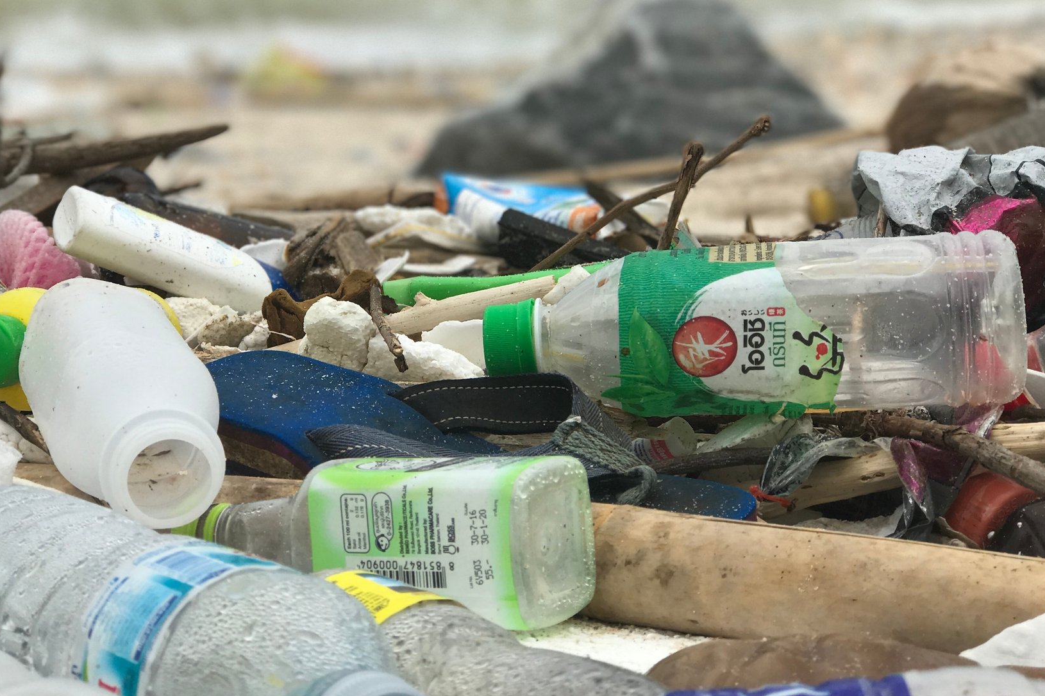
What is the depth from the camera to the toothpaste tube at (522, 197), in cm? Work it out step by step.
Opposite edges: (435, 197), (599, 216)
Physical size across the line of sight ≈ 7.9 cm
Apparent size = √((599 - 435)² + (216 - 197)²) = 165 px
Focal length ≈ 3140 px
Depth = focal length × physical size / apparent size = 3140 × 7.9 / 165 = 150.3 cm
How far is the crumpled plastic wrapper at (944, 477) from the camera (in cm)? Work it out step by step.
Opposite edges: (964, 406), (894, 536)
Physical size across the line of sight ≈ 5.4 cm
Apparent size = √((964 - 894)² + (536 - 406)²) = 148 px
Depth = focal length × physical size / apparent size = 3140 × 5.4 / 148 = 114.6 cm
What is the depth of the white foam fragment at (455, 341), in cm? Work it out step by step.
Opposite edges: (421, 338), (483, 338)
Physical size across the line of sight ≈ 2.5 cm
Apparent size = 483 - 421 = 62 px
Depth = focal length × physical size / apparent size = 3140 × 2.5 / 62 = 126.6 cm
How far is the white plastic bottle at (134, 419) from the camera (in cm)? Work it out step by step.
Opposite edges: (74, 277), (180, 526)
Physical size across the line of sight ≈ 9.5 cm
Apparent size = √((180 - 74)² + (526 - 277)²) = 271 px
Depth = focal length × physical size / apparent size = 3140 × 9.5 / 271 = 110.1 cm
